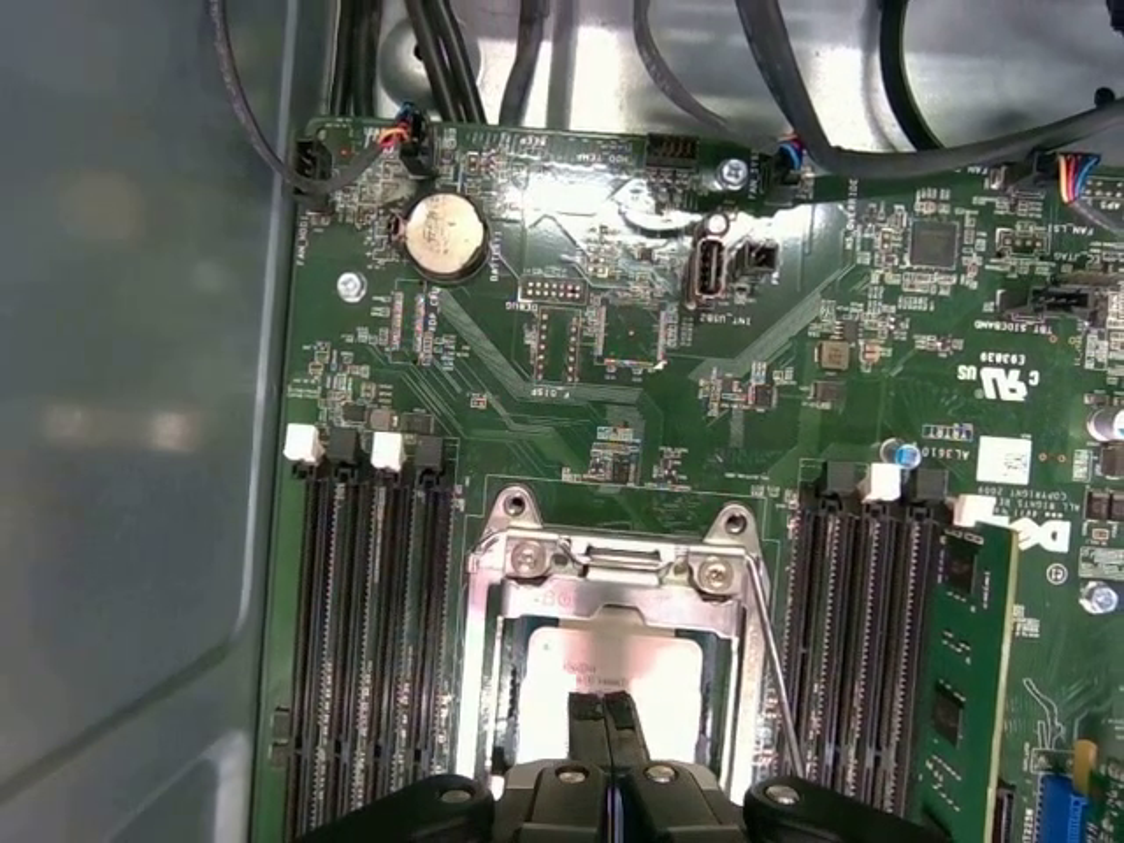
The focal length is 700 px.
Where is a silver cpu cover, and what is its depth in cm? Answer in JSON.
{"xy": [575, 610], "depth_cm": 17.0}
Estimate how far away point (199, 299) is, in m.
0.144
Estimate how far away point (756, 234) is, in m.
0.175
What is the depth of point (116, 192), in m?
0.117
